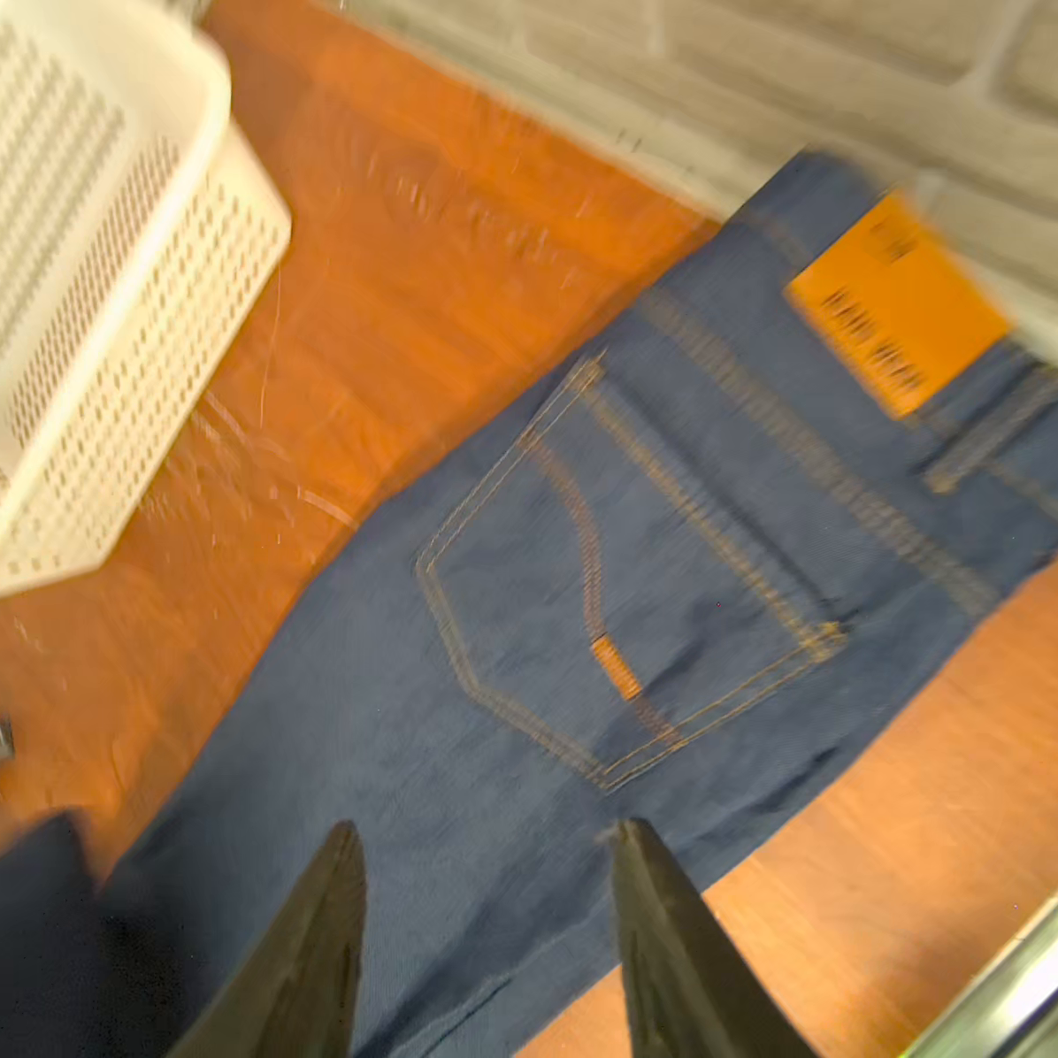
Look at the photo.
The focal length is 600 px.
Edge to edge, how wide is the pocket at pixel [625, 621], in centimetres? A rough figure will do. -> 15 cm
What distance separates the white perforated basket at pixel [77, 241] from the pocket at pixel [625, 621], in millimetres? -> 506 mm
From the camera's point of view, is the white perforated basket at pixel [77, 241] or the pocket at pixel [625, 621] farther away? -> the white perforated basket
